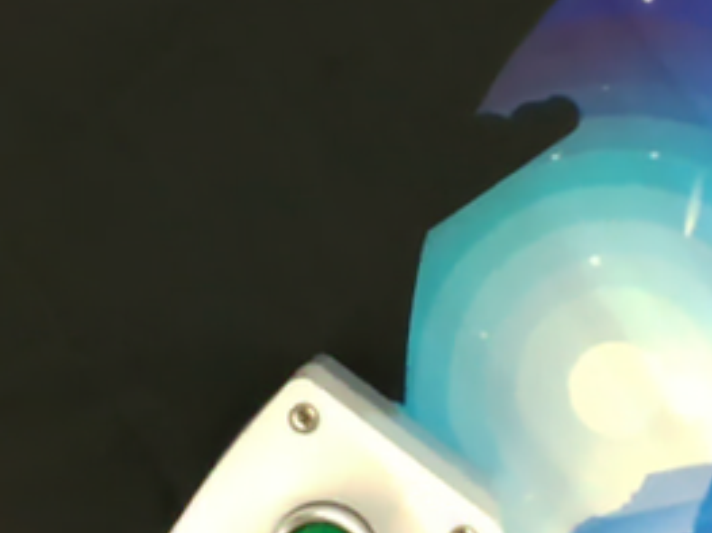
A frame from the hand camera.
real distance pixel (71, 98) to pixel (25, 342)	81 mm
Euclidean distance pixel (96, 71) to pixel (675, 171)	188 mm
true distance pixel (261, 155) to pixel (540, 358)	111 mm
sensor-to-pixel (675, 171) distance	386 mm
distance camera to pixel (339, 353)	393 mm
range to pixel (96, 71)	397 mm
